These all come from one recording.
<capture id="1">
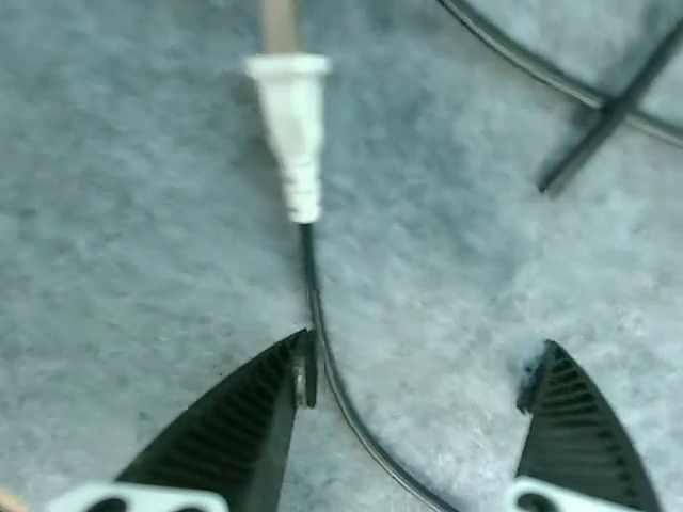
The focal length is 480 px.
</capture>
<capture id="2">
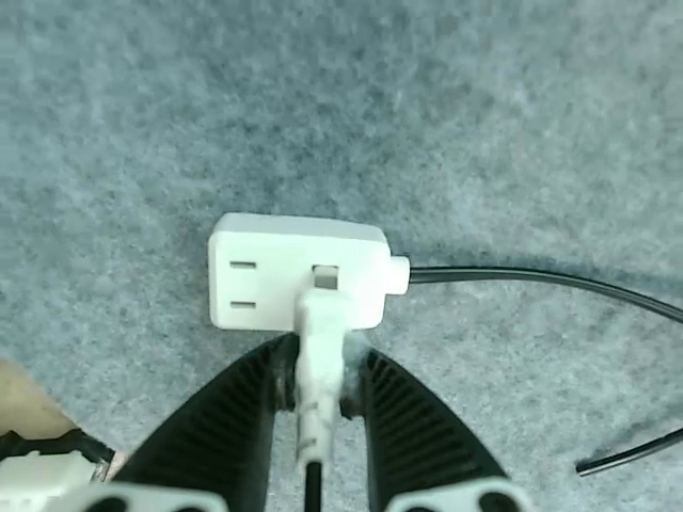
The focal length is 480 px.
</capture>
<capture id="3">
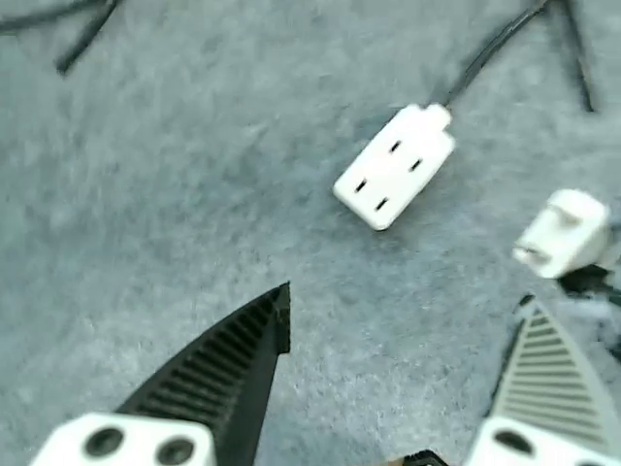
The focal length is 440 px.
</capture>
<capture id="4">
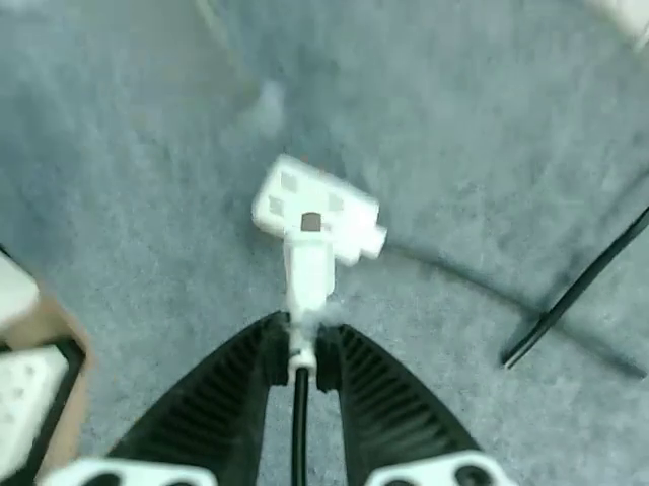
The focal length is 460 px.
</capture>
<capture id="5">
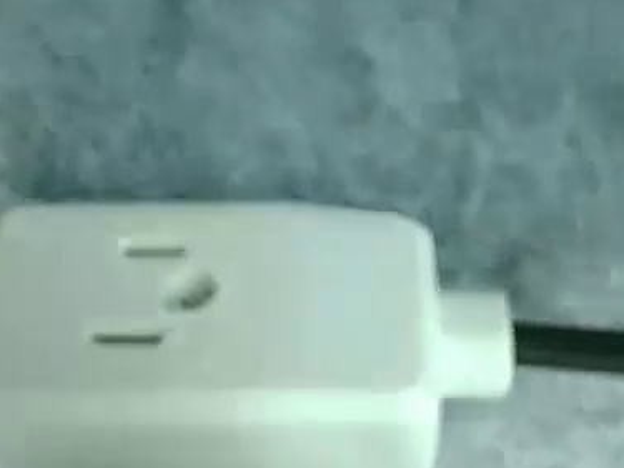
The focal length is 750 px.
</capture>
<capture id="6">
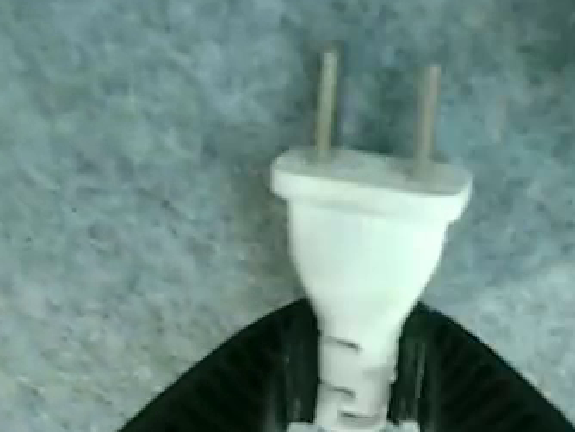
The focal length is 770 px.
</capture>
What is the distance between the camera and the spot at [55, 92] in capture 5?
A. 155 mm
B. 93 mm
B.
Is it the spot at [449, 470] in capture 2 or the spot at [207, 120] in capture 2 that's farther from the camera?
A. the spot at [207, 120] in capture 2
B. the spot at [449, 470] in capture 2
A.
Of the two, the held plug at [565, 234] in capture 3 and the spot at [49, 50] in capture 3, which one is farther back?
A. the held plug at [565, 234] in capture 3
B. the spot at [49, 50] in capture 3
B.
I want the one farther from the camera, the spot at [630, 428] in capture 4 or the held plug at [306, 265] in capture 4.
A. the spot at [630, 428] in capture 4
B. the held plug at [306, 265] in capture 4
A.
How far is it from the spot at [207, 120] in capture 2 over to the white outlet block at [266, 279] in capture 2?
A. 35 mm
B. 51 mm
B.
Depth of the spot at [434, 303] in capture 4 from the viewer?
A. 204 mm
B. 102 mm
A.
